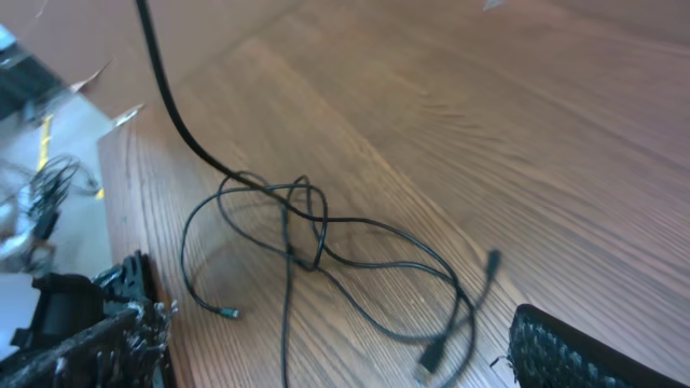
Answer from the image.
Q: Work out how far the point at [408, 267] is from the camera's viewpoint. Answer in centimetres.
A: Somewhere near 39.1 centimetres.
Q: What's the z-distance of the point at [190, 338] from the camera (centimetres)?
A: Its depth is about 43.0 centimetres.
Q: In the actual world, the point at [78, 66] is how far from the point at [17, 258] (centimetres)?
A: I get 198.8 centimetres.
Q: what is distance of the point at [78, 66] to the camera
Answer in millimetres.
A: Around 679 millimetres.
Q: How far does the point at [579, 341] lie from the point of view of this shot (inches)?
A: Estimated at 2.8 inches.
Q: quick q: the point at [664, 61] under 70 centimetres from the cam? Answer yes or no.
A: yes
